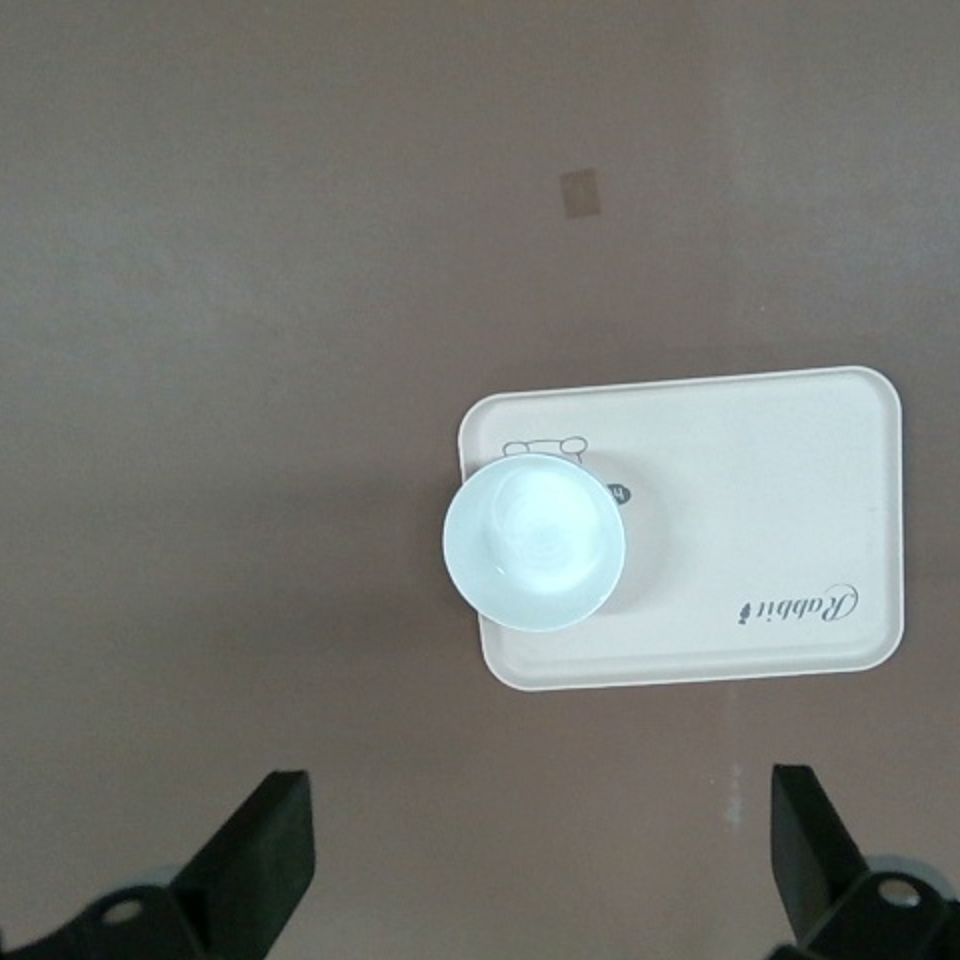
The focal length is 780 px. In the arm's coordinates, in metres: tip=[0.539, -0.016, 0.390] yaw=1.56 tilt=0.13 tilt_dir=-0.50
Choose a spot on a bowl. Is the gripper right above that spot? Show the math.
Bowl: at (533, 541)
Going straight down, the gripper lands at: (612, 464)
Gap right in the picture ≈ -0.056 m
Gap up in the picture ≈ -0.051 m
Picture right, in the arm's axes = (cos(yaw), sin(yaw)) = (cos(1.56), sin(1.56)) = (0.011, 1.000)
Picture up, in the arm's axes = (-sin(yaw), cos(yaw)) = (-1.000, 0.011)
Move = gap right × picture right + gap up × picture up = -0.056 × (0.011, 1.000) + (-0.051) × (-1.000, 0.011) = (0.050, -0.057) m
New position = tip + move = (0.539, -0.016) + (0.050, -0.057) = (0.589, -0.073) m
Distance to move = √(0.050² + (-0.057)²) = 0.076 m
Lined up (within 0.02 m)? 0.076 ≥ 0.02, so no
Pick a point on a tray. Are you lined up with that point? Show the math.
Tray: at (787, 521)
Going straight down, the gripper lands at: (612, 464)
Gap right in the picture ≈ 0.122 m
Gap up in the picture ≈ -0.042 m
Picture right, in the arm's axes = (cos(yaw), sin(yaw)) = (cos(1.56), sin(1.56)) = (0.011, 1.000)
Picture up, in the arm's axes = (-sin(yaw), cos(yaw)) = (-1.000, 0.011)
Move = gap right × picture right + gap up × picture up = 0.122 × (0.011, 1.000) + (-0.042) × (-1.000, 0.011) = (0.043, 0.122) m
New position = tip + move = (0.539, -0.016) + (0.043, 0.122) = (0.582, 0.106) m
Distance to move = √(0.043² + 0.122²) = 0.129 m
Lined up (within 0.02 m)? 0.129 ≥ 0.02, so no
